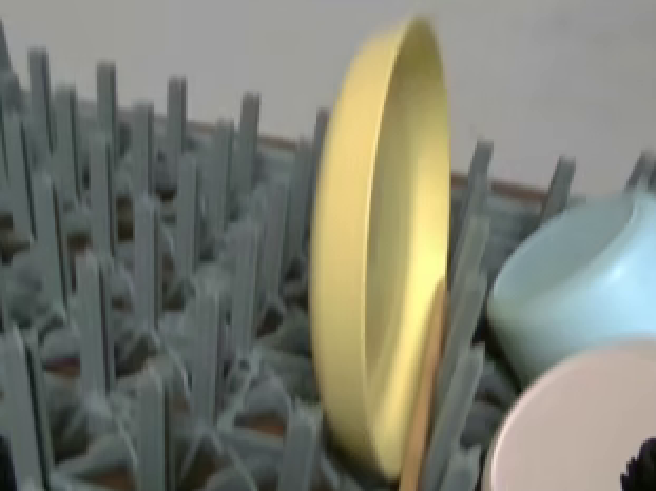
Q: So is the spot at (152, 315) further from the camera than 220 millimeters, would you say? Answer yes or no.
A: Yes
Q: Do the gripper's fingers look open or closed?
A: Open
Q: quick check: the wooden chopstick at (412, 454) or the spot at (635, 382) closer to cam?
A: The spot at (635, 382)
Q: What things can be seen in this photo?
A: A grey pronged rack, a yellow dish, a thin brown stick-like item, a light blue piece of dishware and a pale pink one.
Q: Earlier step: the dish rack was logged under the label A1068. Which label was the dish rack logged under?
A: A1068
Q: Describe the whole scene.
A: A grey rack with many upright prongs fills most of the view, in front of a plain pale surface. A yellow dish stands on its edge in the rack with a thin brown stick-like item beside it. To the right are a light blue rounded piece of dishware and a pale pink one, with small dark shapes at the bottom edges of the picture.
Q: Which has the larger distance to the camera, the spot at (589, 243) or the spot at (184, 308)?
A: The spot at (184, 308)
